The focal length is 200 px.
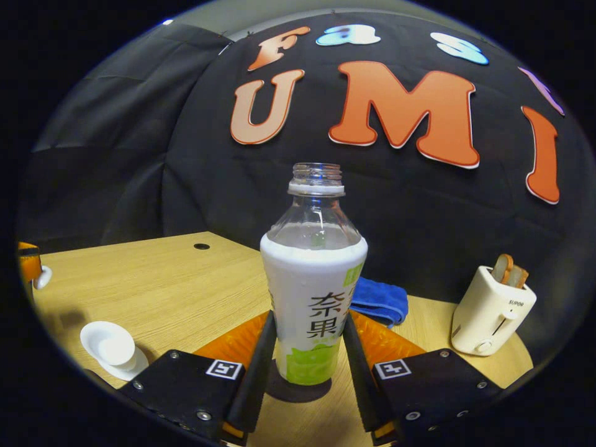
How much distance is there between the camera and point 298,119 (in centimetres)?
44.5

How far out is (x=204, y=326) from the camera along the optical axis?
24.1 cm

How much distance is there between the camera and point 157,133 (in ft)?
2.041

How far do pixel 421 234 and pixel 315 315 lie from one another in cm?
36.5

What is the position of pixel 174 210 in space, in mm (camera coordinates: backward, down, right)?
(-707, -63, -514)

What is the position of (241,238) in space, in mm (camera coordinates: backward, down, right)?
(-622, 53, -182)

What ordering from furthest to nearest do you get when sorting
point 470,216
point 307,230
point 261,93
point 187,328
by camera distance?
point 261,93 → point 470,216 → point 187,328 → point 307,230

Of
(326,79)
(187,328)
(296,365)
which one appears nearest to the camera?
(296,365)

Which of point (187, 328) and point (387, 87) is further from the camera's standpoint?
point (387, 87)

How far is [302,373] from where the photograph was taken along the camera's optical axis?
111mm

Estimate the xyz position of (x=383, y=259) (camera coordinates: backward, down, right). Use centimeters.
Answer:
(-40.7, 9.2, 19.2)

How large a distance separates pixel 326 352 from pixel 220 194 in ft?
2.048

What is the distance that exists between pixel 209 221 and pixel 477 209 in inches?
31.32

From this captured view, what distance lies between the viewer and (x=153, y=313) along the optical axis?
226 millimetres

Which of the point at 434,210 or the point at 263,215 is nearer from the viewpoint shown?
the point at 434,210

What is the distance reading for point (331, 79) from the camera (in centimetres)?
38.2

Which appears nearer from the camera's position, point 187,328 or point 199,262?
point 187,328

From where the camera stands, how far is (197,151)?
0.629 m

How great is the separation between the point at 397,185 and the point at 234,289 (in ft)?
1.339

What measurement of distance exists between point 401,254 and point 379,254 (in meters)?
0.053

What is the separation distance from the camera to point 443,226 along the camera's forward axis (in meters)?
0.326

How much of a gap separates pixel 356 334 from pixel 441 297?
16.63 inches

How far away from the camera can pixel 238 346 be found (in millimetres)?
86
